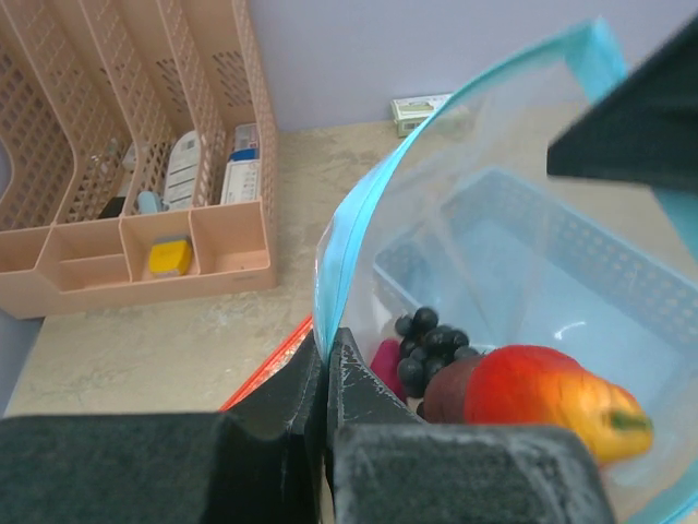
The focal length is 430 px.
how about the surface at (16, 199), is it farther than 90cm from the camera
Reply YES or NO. NO
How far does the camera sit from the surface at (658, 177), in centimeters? 12.9cm
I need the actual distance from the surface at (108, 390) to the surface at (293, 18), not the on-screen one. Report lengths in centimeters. 52.5cm
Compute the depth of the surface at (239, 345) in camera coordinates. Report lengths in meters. 0.477m
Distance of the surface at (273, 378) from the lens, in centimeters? 9.7cm
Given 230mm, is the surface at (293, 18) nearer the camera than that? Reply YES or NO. NO
